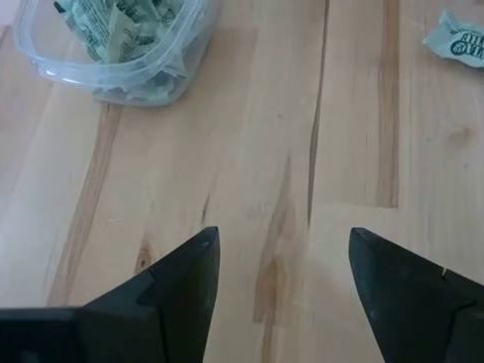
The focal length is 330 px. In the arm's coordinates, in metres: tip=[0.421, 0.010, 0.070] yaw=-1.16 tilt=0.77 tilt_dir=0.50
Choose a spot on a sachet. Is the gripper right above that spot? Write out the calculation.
Sachet: pixel (483, 44)
Where the gripper would land: (287, 270)
Error right in the picture ≈ 0.116 m
Error up in the picture ≈ 0.119 m
Picture right, in the arm's axes = (cos(yaw), sin(yaw)) = (cos(-1.16), sin(-1.16)) = (0.399, -0.917)
Picture up, in the arm's axes = (-sin(yaw), cos(yaw)) = (0.917, 0.399)
Move = error right × picture right + error up × picture up = 0.116 × (0.399, -0.917) + 0.119 × (0.917, 0.399) = (0.155, -0.059) m
Target = tip + move = (0.421, 0.010) + (0.155, -0.059) = (0.576, -0.049) m
Length of the move = √(0.155² + (-0.059)²) = 0.166 m
Lined up (within 0.02 m)? 0.166 ≥ 0.02, so no
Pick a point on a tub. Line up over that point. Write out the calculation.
Tub: pixel (117, 45)
Where the gripper would land: (287, 270)
Error right in the picture ≈ -0.081 m
Error up in the picture ≈ 0.106 m
Picture right, in the arm's axes = (cos(yaw), sin(yaw)) = (cos(-1.16), sin(-1.16)) = (0.399, -0.917)
Picture up, in the arm's axes = (-sin(yaw), cos(yaw)) = (0.917, 0.399)
Move = error right × picture right + error up × picture up = -0.081 × (0.399, -0.917) + 0.106 × (0.917, 0.399) = (0.065, 0.117) m
Target = tip + move = (0.421, 0.010) + (0.065, 0.117) = (0.486, 0.127) m
Length of the move = √(0.065² + 0.117²) = 0.134 m
Lined up before the move (within 0.02 m)? 0.134 ≥ 0.02, so no
